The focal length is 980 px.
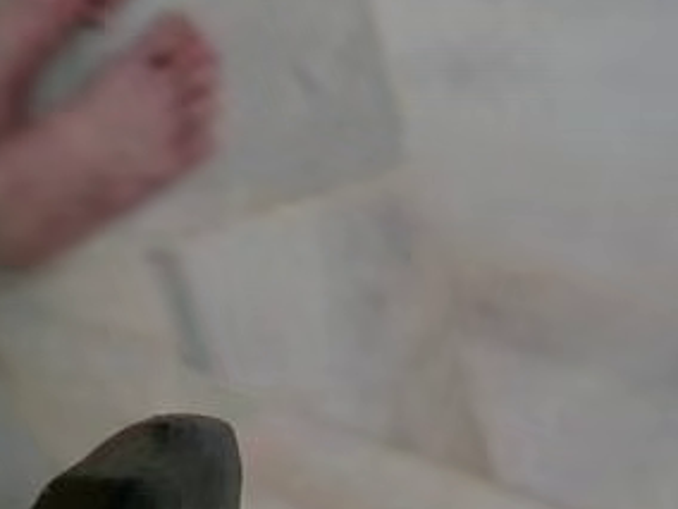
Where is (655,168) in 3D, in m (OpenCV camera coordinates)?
(0.201, -0.054, 0.611)

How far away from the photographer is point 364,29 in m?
0.682

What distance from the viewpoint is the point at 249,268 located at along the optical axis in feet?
2.316

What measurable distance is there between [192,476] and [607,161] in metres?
0.577

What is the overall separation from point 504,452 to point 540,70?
253mm

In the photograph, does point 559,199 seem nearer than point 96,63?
Yes

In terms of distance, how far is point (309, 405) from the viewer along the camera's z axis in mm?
687

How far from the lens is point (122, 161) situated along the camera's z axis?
70.6 cm

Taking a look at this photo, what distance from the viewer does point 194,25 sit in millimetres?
726

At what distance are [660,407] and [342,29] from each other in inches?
13.09

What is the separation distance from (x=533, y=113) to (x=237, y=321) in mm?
254

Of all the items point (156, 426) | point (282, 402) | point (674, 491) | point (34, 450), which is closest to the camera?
point (156, 426)

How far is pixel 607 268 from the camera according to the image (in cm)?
61.8

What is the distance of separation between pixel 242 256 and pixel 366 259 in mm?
94

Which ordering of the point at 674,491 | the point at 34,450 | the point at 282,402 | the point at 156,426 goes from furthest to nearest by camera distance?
the point at 34,450, the point at 282,402, the point at 674,491, the point at 156,426

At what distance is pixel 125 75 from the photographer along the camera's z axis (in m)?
0.711

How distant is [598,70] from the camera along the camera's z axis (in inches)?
24.70

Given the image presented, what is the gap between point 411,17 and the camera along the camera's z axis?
0.671 metres

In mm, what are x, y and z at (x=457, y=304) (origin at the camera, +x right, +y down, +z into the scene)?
(80, 35, 652)

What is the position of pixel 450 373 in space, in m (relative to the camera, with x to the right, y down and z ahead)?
(0.076, 0.082, 0.652)

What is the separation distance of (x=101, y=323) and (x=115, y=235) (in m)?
0.069

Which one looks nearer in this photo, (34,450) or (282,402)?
(282,402)

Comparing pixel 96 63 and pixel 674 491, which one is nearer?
pixel 674 491
